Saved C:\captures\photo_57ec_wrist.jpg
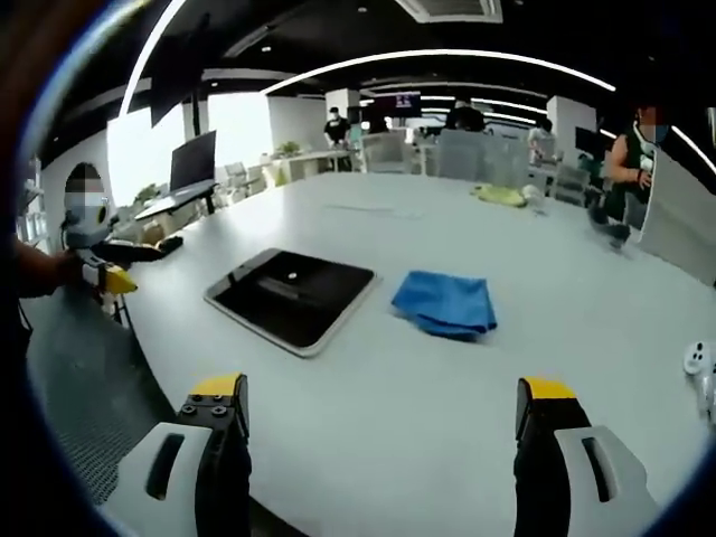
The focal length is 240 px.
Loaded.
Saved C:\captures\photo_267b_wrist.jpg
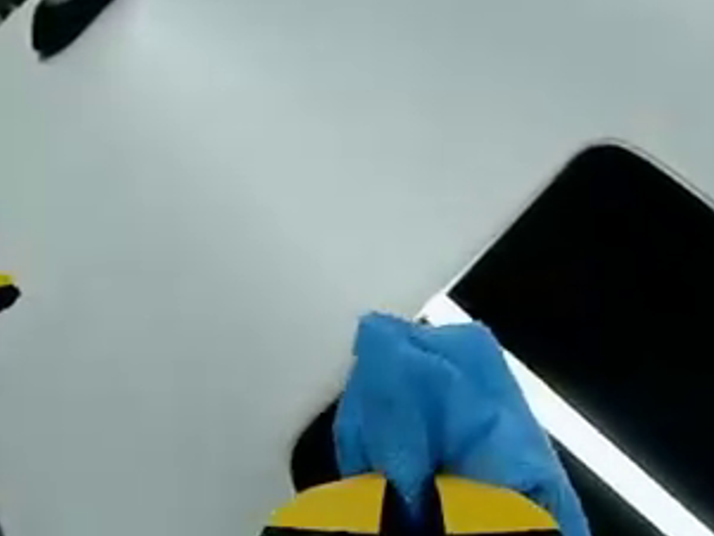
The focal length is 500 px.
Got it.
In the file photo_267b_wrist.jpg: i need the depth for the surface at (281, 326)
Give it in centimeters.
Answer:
~16.8 cm.
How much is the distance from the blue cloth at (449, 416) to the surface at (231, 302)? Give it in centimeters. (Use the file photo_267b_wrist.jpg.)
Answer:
~9.5 cm.
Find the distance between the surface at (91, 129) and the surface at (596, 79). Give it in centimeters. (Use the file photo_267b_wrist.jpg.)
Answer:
~25.9 cm.
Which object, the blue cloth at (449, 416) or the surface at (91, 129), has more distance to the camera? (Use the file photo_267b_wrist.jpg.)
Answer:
The surface at (91, 129).
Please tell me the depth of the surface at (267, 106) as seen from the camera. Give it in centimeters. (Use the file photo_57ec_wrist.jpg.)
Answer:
~422.0 cm.
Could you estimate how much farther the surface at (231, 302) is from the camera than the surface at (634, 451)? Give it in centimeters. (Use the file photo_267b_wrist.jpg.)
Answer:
~5.8 cm.
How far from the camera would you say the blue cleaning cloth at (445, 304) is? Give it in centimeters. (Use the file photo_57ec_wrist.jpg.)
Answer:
~26.0 cm.
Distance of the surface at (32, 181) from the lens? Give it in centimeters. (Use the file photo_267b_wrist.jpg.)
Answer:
~24.8 cm.
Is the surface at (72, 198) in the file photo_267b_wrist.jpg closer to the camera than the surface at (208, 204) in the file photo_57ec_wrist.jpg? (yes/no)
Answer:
Yes.
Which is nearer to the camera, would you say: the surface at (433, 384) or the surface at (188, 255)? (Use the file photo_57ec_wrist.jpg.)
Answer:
The surface at (433, 384).
